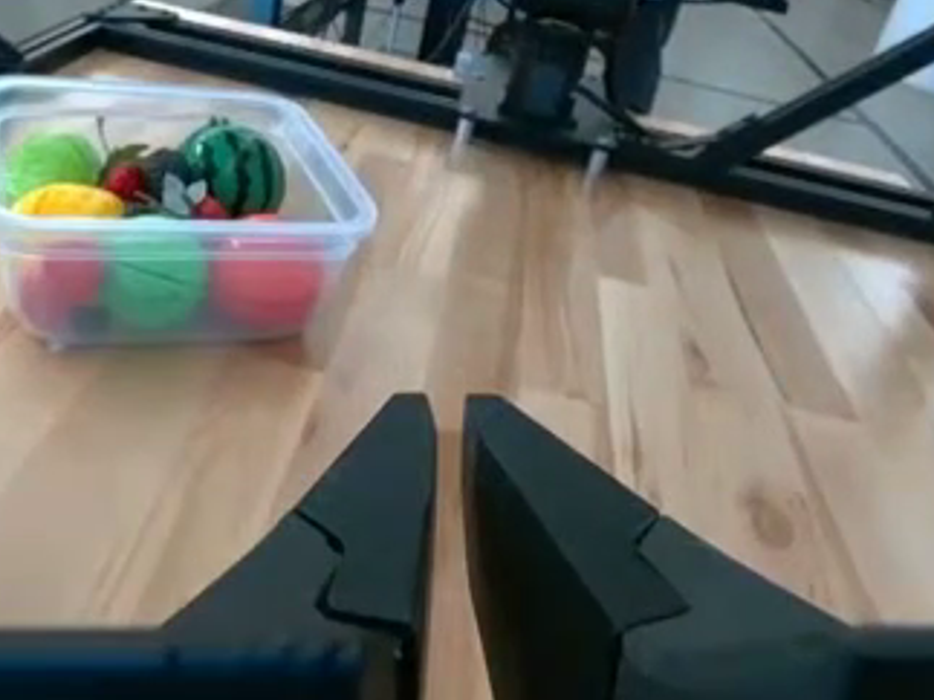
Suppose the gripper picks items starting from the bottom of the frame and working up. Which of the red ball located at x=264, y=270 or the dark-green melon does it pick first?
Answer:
the red ball
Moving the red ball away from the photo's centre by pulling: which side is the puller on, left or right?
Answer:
left
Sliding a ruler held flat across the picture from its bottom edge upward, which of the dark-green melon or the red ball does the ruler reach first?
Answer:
the red ball
